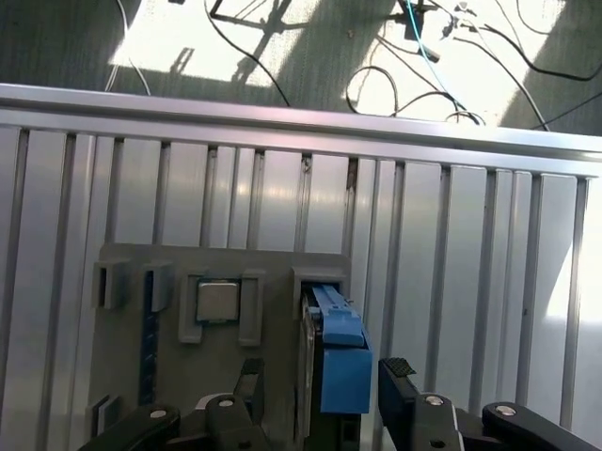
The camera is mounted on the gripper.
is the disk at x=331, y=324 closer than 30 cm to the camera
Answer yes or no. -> Yes.
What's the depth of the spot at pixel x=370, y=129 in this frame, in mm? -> 317 mm.
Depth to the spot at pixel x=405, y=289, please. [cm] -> 31.6 cm.
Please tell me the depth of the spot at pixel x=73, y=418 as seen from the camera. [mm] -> 307 mm.
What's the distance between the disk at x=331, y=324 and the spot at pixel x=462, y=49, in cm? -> 130.3 cm.
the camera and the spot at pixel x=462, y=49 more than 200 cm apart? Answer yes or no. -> No.
